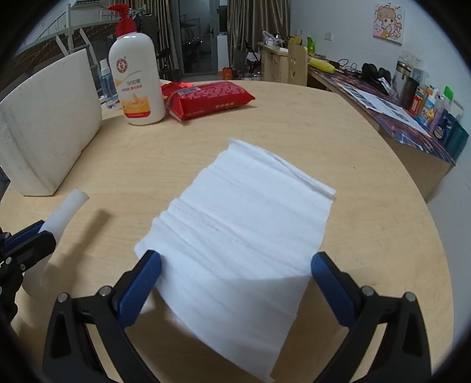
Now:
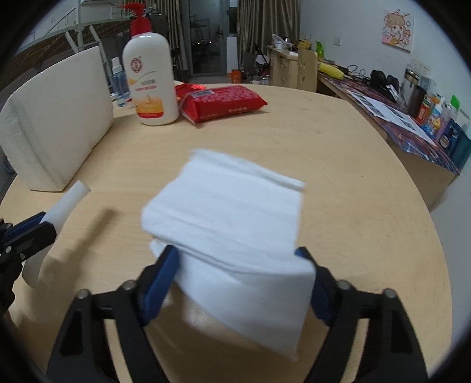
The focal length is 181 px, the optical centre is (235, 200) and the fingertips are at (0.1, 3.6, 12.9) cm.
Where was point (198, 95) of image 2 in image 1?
[184, 92]
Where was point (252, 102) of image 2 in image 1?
[239, 97]
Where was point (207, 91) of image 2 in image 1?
[194, 88]
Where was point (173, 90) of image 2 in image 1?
[159, 89]
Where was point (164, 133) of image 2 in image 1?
[152, 132]
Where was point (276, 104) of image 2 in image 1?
[264, 99]
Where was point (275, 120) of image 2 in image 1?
[264, 115]
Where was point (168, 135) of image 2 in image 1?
[156, 134]
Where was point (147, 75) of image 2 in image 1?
[133, 75]
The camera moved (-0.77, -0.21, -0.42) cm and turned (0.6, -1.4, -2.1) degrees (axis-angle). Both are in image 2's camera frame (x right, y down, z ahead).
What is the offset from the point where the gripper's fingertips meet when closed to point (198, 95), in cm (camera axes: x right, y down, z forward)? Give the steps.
Match in image 1: (184, 92)
Lens distortion: too large to triangulate
Estimated depth ≈ 22.0 cm
Right of the camera ≈ -5.2 cm
Down from the camera ≈ -14.9 cm
Offset = (right, down, depth) - fingertips = (-5.2, -14.9, 22.0) - (0.1, 3.6, 12.9) = (-5.3, -18.5, 9.1) cm
Between the fingers? no
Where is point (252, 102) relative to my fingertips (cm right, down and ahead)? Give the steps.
Match in image 1: (239, 97)
Lens distortion: too large to triangulate
Estimated depth ≈ 23.6 cm
Right of the camera ≈ 2.4 cm
Down from the camera ≈ -14.4 cm
Offset = (right, down, depth) - fingertips = (2.4, -14.4, 23.6) - (0.1, 3.6, 12.9) = (2.3, -18.0, 10.7) cm
Between the fingers? no
